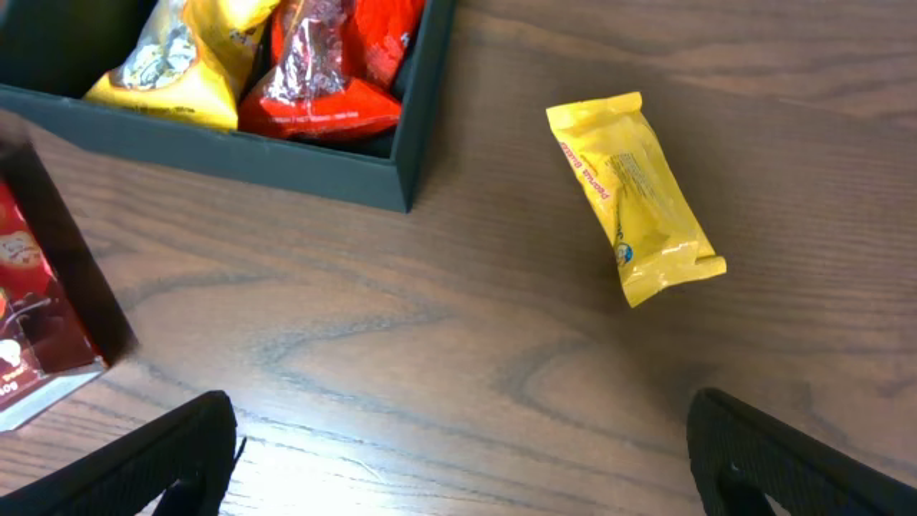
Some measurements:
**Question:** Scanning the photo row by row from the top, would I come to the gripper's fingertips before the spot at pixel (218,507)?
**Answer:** Yes.

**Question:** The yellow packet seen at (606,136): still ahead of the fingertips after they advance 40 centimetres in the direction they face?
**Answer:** No.

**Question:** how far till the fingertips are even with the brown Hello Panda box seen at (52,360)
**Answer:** Approximately 11.3 centimetres.

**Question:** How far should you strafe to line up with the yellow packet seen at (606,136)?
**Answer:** About 8.8 centimetres right, I think.

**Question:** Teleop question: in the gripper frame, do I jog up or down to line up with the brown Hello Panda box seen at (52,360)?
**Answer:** It's down in the gripper's frame.

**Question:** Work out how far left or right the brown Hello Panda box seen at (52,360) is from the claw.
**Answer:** Roughly 20.0 centimetres left.

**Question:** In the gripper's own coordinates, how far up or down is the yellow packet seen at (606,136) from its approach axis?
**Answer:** Go 2.2 centimetres up.

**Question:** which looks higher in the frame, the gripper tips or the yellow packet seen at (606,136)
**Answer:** In the frame, the yellow packet seen at (606,136) appears higher than the gripper tips.

